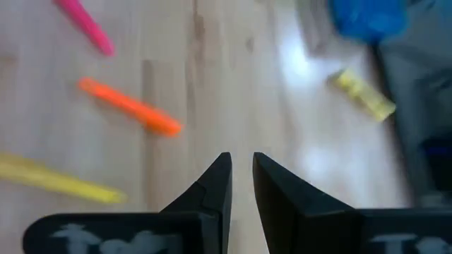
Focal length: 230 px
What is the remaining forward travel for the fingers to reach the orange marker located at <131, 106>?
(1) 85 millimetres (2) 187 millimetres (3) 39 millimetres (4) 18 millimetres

(1)

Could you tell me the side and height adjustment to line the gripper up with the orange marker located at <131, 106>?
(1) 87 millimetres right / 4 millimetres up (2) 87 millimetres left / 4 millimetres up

(2)

